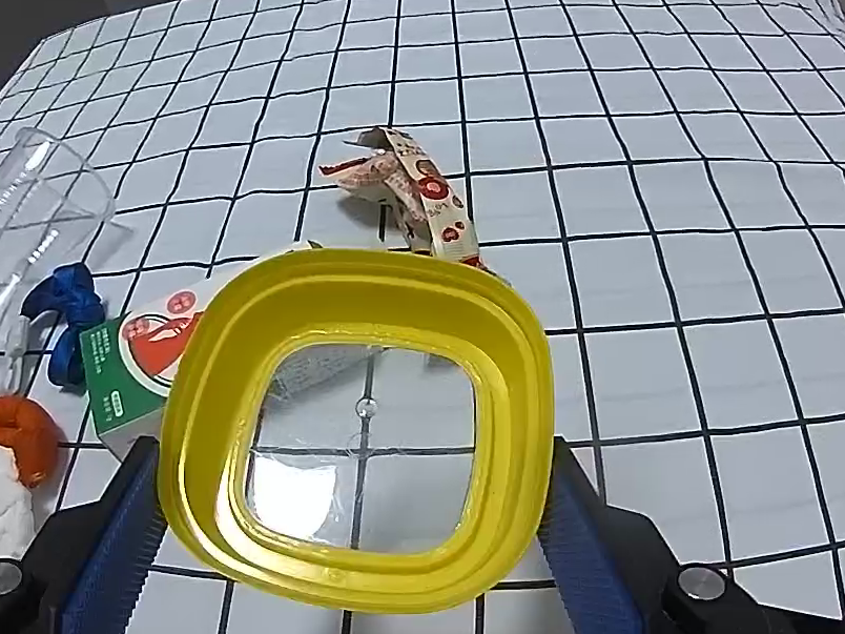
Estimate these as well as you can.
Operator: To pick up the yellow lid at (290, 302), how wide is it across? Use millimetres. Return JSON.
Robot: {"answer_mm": 73}
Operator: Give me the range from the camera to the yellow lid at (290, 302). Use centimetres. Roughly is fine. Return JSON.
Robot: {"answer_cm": 13}
